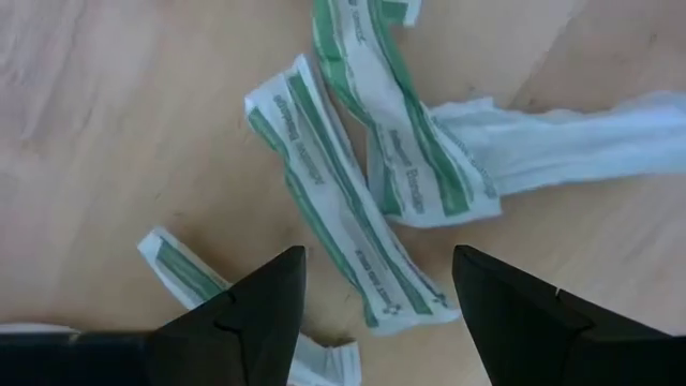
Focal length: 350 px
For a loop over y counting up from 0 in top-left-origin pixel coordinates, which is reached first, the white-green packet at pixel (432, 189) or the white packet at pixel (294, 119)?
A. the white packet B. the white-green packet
A.

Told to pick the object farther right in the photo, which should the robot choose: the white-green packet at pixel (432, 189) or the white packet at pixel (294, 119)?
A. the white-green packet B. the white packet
A.

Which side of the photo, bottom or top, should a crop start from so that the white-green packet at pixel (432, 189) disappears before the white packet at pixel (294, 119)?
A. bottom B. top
A.

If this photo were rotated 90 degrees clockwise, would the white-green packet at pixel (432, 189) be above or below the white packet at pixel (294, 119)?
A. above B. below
B.

